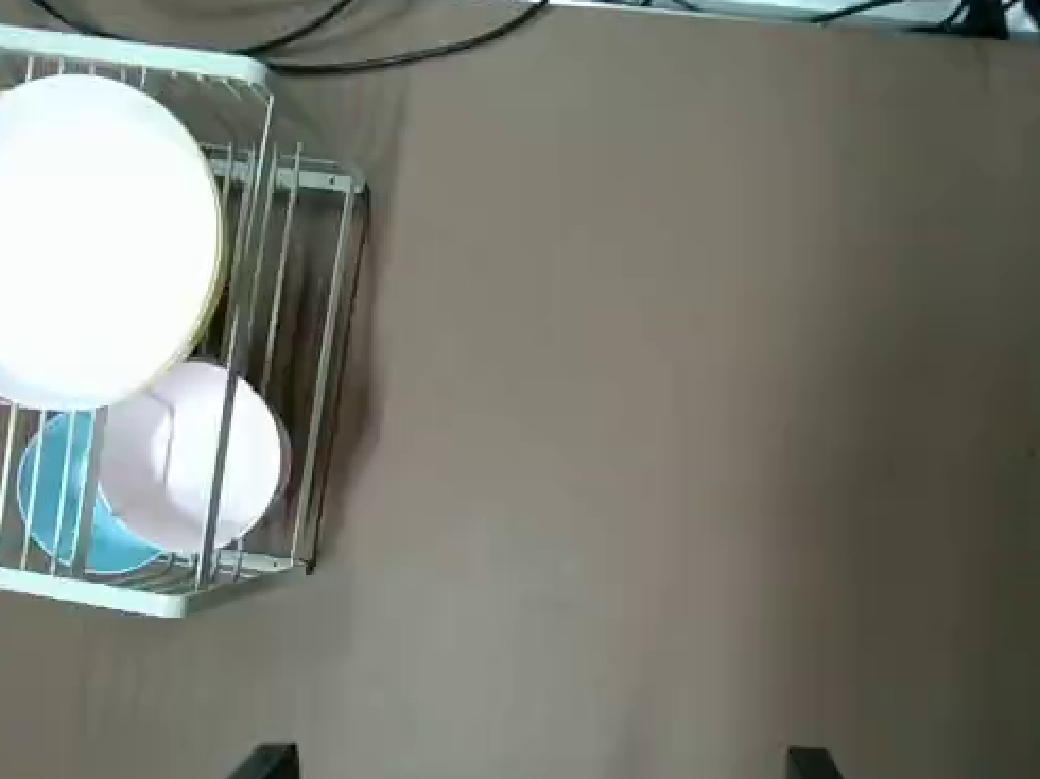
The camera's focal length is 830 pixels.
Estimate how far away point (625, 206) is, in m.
0.62
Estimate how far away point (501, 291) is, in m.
0.63
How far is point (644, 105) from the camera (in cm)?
61.9
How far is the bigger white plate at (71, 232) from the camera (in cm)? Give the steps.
Real span ≈ 18.2 cm
Edge pixels: (70, 75), (70, 408)
Apparent span = 408 − 75 = 333 px
Depth = focal length × real span / apparent span = 830 × 18.2 / 333 = 45.4 cm
